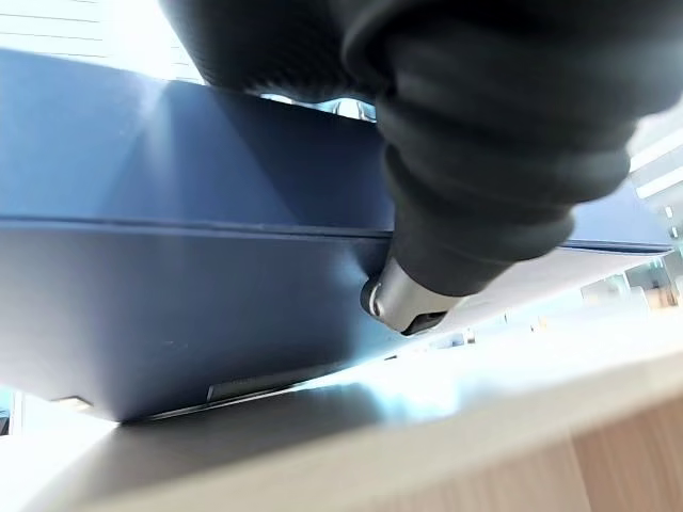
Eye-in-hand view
Question: Camera distance of the spot at column 49, row 169 in meters?
Answer: around 0.07 meters

Question: Say how far the spot at column 358, row 164 is from the spot at column 49, row 169. (Unit: meters)
Answer: around 0.08 meters

Question: The spot at column 109, row 189 is how far from the camera in meters?
Answer: around 0.08 meters

Question: What's the camera-distance offset of the spot at column 115, row 332 beyond the spot at column 385, row 159 in meters?
Answer: around 0.05 meters

Question: For my depth test, please say which of the spot at column 410, row 132 and the spot at column 358, row 164 is the farther object.
Answer: the spot at column 358, row 164

Question: How far away from the viewer does the spot at column 24, row 89 sit in meters?
Answer: around 0.08 meters

